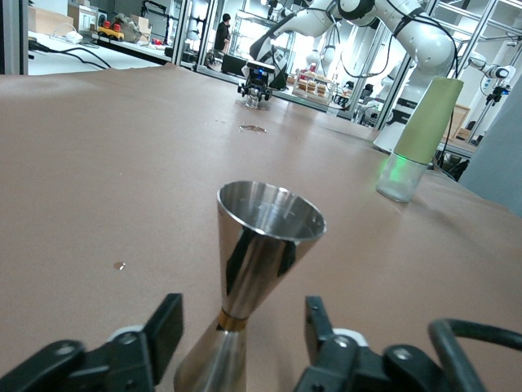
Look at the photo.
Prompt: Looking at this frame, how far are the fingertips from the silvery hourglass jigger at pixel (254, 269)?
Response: Close to 0.05 m.

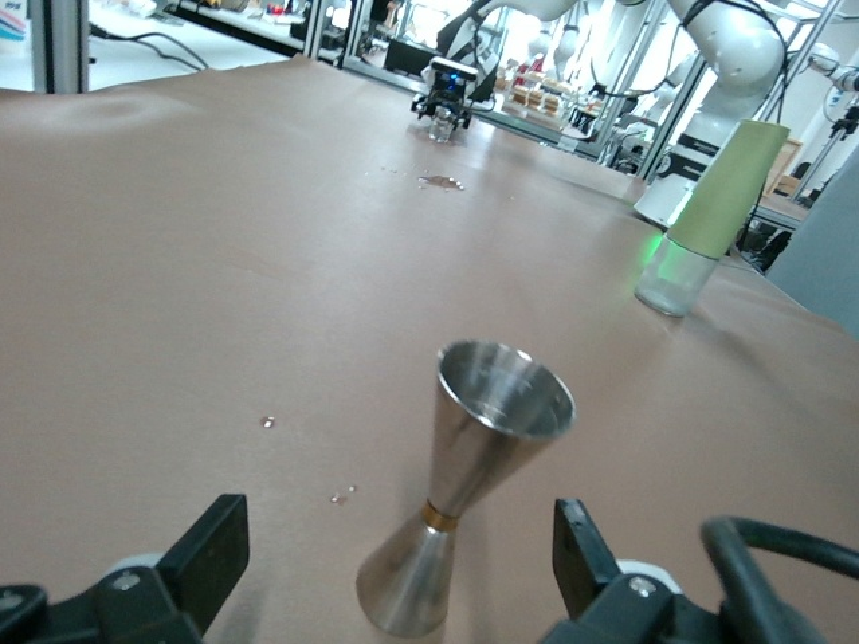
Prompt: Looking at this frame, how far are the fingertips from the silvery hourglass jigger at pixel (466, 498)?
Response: Close to 0.03 m.

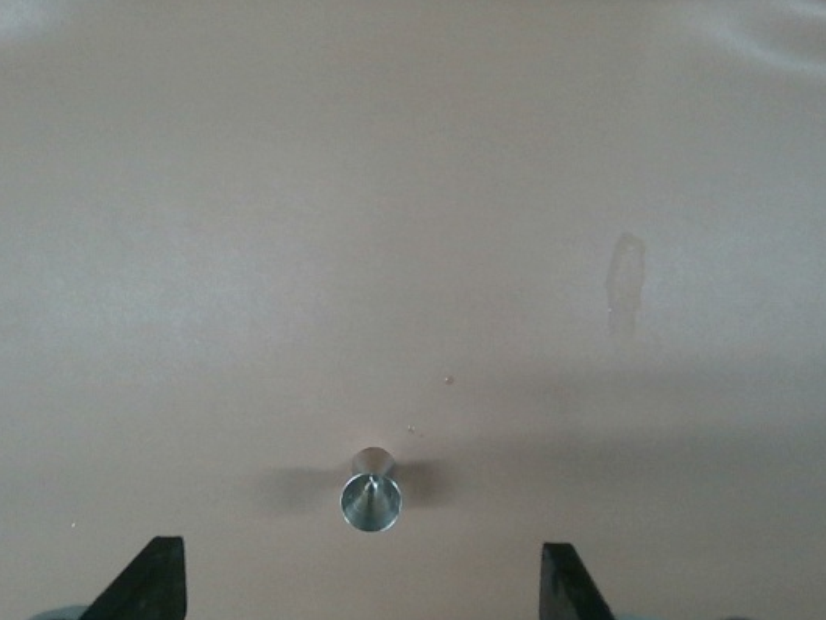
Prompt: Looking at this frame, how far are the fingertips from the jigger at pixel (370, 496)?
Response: Close to 0.33 m.

